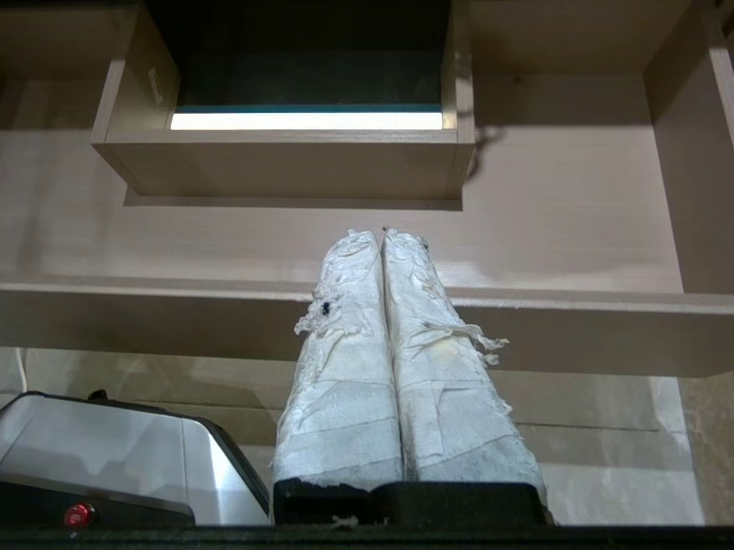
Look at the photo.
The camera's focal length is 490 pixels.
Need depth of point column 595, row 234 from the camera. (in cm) Approximately 59.4 cm
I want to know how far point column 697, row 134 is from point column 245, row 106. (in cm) Approximately 57.5 cm
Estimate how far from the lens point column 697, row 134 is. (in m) Approximately 0.552 m
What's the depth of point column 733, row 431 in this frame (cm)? Approximately 64.9 cm
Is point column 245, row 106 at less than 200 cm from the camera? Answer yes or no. Yes
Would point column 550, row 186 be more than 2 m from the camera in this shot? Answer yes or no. No
